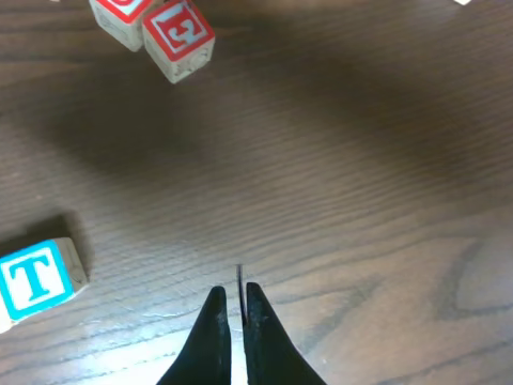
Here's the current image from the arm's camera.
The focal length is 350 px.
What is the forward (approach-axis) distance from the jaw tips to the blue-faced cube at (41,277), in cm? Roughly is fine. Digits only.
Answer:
6
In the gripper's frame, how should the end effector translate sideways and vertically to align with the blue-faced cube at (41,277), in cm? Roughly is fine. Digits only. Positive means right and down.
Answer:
(-9, 3)
